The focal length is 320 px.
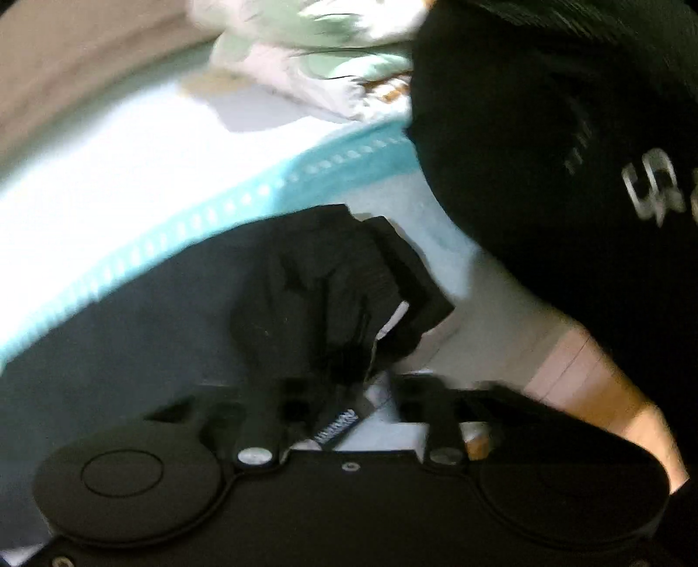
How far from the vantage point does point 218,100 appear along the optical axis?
49.9 cm

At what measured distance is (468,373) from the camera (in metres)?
0.188

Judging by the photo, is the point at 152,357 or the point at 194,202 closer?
the point at 152,357

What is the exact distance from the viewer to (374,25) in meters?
0.288

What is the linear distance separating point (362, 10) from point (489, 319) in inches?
13.83

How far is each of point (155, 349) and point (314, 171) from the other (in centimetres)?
22.5

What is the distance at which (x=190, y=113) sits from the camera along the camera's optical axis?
48.4 cm

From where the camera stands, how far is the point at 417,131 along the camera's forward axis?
224 millimetres

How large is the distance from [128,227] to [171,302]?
0.534 ft

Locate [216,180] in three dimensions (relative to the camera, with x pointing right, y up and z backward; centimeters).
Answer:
(-15.3, 12.2, -33.2)

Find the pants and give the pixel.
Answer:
(332, 297)

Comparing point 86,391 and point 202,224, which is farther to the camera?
point 202,224

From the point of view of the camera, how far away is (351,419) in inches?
6.75

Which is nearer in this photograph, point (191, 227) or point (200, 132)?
point (191, 227)

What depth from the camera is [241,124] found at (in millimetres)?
416

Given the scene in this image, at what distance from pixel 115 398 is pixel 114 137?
60.3cm

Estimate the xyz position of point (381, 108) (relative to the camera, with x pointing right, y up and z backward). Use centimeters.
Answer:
(3.8, 23.2, -37.3)

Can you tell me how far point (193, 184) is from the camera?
0.334m
